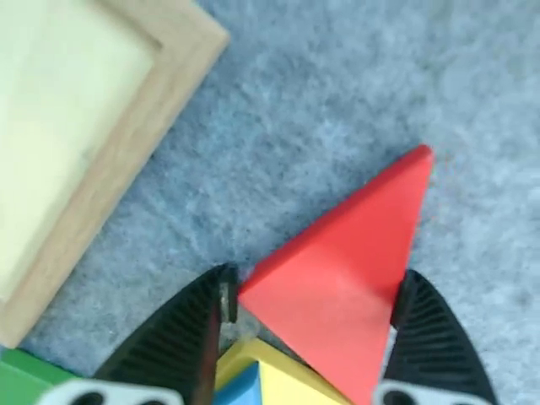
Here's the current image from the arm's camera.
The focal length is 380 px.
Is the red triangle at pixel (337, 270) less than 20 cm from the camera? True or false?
True
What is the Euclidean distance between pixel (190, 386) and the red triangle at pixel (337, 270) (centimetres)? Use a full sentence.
The distance separating pixel (190, 386) and the red triangle at pixel (337, 270) is roughly 4.7 cm.
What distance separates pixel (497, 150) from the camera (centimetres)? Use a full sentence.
Pixel (497, 150) appears at a camera distance of 9.8 cm.
